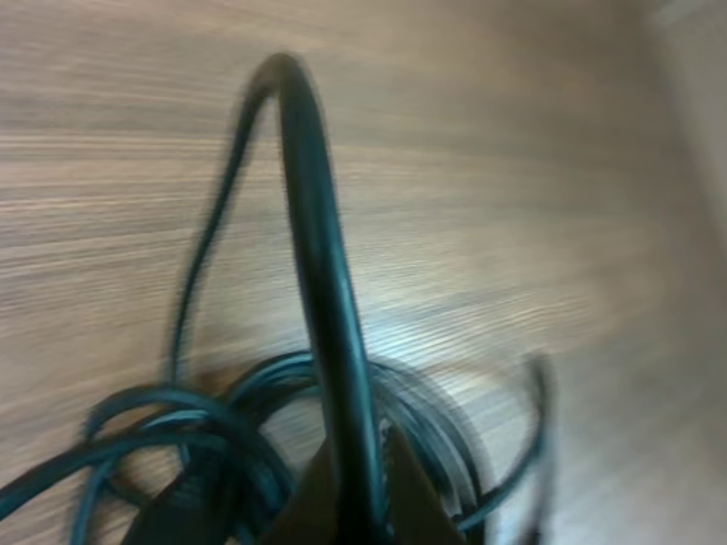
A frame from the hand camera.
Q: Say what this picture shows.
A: It shows a close, blurry view of a dark looped cable in front of a brown, wood-like surface.
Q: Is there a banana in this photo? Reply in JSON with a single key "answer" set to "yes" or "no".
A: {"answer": "no"}
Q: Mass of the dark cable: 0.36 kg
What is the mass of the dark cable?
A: 0.36 kg
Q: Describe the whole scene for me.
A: A dark cable is bundled in loose loops, with one part arching up close to the camera. Behind it is a brownish surface with a streaky, wood-like grain. Much of the picture is blurry, especially toward the right side.
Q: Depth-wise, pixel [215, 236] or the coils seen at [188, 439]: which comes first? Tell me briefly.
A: The coils seen at [188, 439] is closer to the camera.
